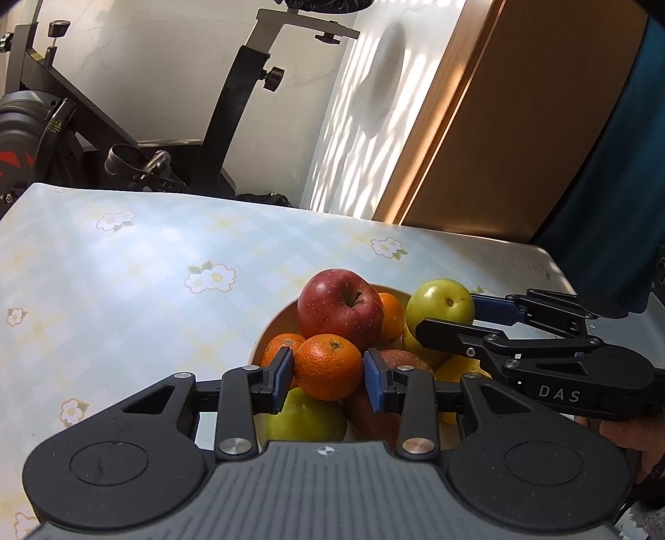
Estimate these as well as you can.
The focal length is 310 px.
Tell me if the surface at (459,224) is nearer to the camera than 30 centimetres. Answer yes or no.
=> No
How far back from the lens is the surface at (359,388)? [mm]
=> 164 millimetres.
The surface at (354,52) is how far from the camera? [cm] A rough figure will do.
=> Its depth is about 63 centimetres.
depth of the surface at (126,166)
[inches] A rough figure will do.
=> That's 15 inches.
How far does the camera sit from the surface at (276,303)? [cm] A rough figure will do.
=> It's roughly 26 centimetres from the lens.
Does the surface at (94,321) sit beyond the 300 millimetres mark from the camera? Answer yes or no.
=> No
